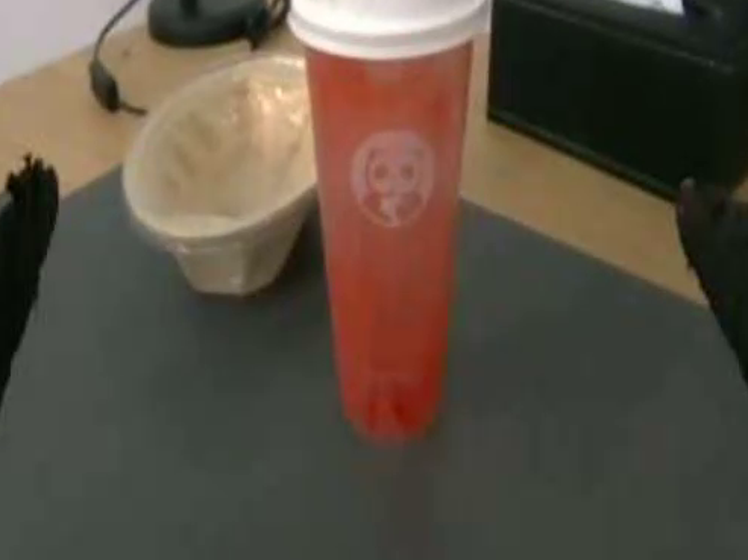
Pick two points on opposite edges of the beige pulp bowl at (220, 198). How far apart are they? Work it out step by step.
True span ≈ 15.2 cm
Edges: (210, 71), (228, 294)
Span in pixels = sqrt((228 - 210)^2 + (294 - 71)^2) = 224 px
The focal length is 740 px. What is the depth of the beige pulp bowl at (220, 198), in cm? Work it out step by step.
Depth = focal length * true span / span in pixels = 740 * 15.2 / 224 = 50.2 cm
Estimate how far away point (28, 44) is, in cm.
120.4
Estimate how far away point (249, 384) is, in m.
0.429
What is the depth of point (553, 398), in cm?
41.0
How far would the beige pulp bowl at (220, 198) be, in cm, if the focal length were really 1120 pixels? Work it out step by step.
Depth = focal length * true span / span in pixels = 1120 * 15.2 / 224 = 76.0 cm
